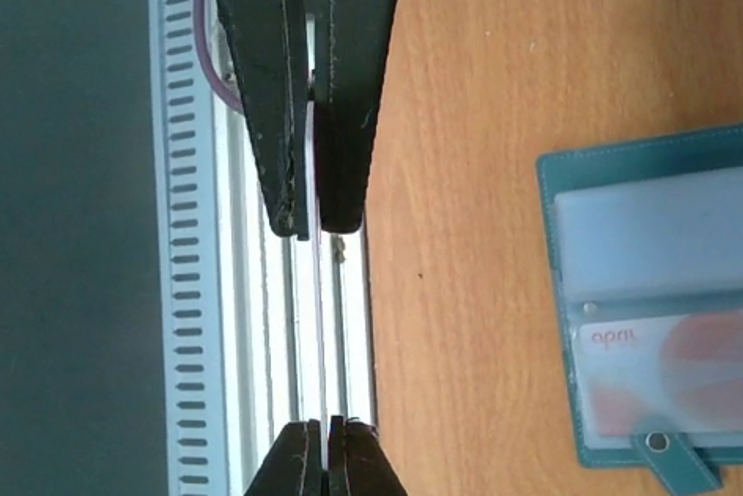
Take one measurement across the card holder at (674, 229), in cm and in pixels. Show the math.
Physical span ~ 16.1 cm
Edges: (662, 137), (713, 487)
Span in pixels = sqrt((713 - 662)**2 + (487 - 137)**2) = 354 px
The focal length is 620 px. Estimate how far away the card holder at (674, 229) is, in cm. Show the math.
Distance from the camera = focal length * physical span / span in pixels = 620 * 16.1 / 354 = 28.2 cm
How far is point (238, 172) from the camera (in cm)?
37.2
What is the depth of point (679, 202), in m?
0.268
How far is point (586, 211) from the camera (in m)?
0.278
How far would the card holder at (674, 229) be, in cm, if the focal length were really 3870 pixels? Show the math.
Distance from the camera = focal length * physical span / span in pixels = 3870 * 16.1 / 354 = 176.0 cm
